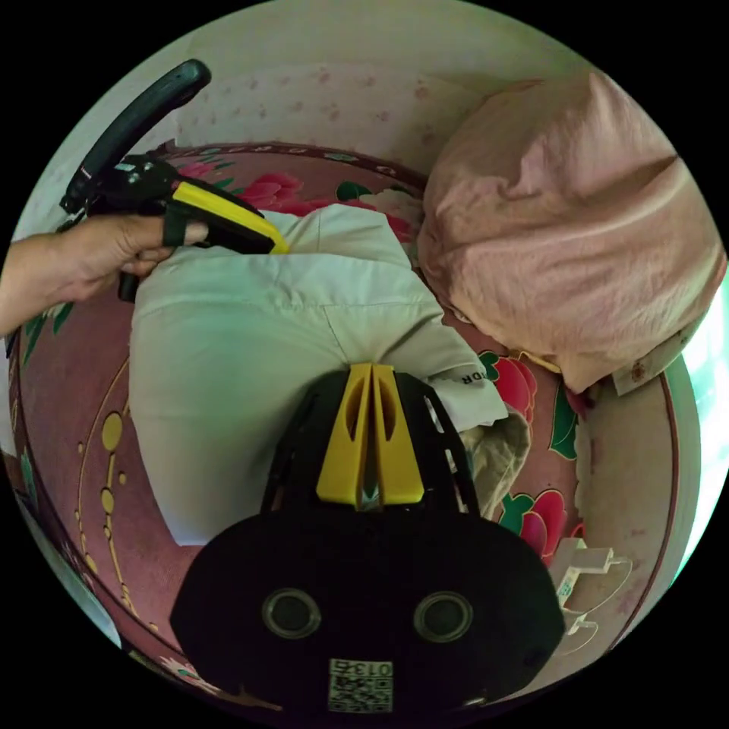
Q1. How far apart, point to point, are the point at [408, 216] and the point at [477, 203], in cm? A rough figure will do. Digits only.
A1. 26

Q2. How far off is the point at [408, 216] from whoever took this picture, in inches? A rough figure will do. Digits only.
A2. 20

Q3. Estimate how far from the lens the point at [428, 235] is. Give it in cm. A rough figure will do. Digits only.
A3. 41

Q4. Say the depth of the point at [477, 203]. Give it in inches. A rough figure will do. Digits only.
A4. 12

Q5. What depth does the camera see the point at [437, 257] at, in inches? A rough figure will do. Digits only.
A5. 14

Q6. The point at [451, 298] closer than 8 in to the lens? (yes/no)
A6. no

